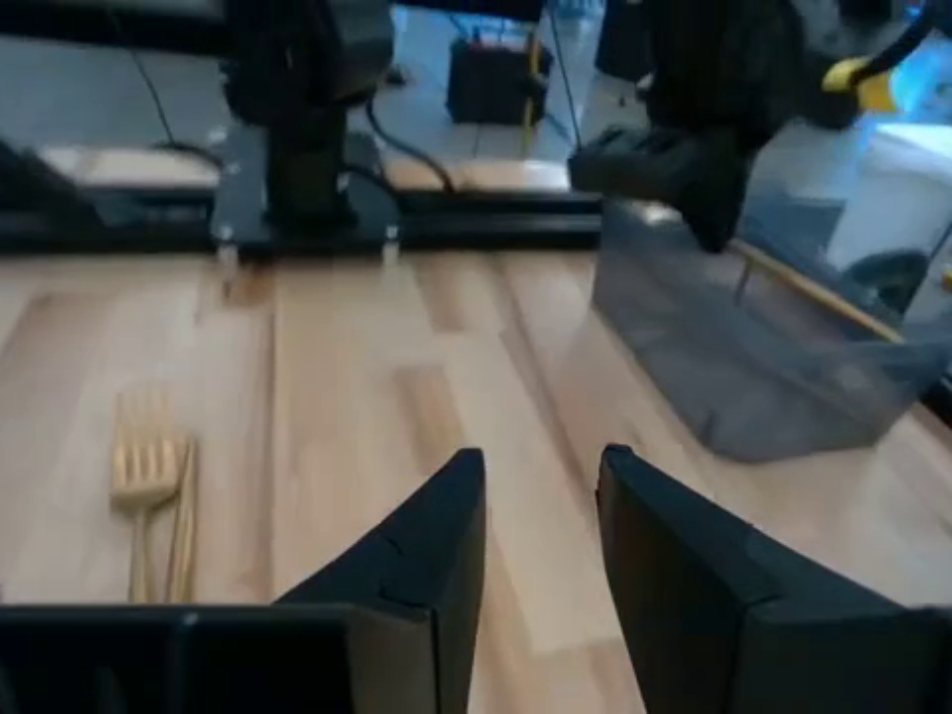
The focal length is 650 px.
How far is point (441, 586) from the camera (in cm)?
6.1
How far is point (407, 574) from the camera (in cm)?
6.3
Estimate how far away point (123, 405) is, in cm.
30.4
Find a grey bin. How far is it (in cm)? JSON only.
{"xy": [784, 379], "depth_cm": 30.5}
